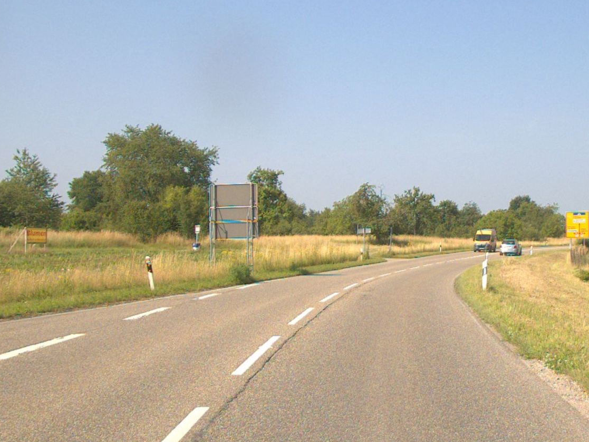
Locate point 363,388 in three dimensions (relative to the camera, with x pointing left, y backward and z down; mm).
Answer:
(-713, -8836, 1666)

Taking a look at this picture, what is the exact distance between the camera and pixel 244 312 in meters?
18.3

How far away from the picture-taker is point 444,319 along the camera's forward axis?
16789 millimetres

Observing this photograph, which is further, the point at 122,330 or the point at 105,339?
the point at 122,330

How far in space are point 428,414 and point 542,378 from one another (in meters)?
2.56

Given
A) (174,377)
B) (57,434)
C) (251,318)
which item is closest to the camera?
(57,434)

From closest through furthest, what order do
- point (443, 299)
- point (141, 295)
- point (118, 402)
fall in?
point (118, 402) → point (443, 299) → point (141, 295)

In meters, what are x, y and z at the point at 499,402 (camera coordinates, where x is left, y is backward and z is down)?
(-2.00, -8.17, 1.69)

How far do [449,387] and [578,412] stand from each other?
163 cm

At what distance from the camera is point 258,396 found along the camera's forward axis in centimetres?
848

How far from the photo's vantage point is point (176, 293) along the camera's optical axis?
25.6m

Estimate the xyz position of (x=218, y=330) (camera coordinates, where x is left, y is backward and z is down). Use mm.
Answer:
(1303, -14766, 1791)

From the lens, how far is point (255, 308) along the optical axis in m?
19.1

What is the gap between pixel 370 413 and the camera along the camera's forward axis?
7.58m

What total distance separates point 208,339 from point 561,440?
7.63 meters

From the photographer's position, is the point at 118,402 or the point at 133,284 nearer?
the point at 118,402

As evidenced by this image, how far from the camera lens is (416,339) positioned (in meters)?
13.2

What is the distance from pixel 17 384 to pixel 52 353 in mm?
2423

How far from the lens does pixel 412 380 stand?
9427 mm

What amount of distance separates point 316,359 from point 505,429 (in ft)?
14.5

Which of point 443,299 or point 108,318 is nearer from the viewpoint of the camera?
point 108,318

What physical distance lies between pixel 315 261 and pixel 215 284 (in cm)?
2269

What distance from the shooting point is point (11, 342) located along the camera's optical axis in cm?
1342
